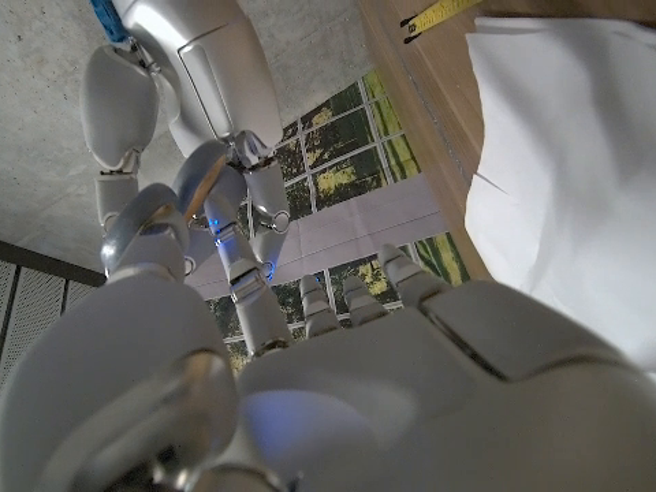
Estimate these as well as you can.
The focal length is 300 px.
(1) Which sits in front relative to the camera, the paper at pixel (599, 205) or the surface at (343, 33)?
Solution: paper at pixel (599, 205)
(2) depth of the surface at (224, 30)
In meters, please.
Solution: 0.15
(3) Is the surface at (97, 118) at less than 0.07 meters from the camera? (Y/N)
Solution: N
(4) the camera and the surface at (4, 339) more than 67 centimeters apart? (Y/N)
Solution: Y
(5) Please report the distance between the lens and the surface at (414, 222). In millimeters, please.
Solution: 732
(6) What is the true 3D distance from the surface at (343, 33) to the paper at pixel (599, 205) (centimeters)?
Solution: 82
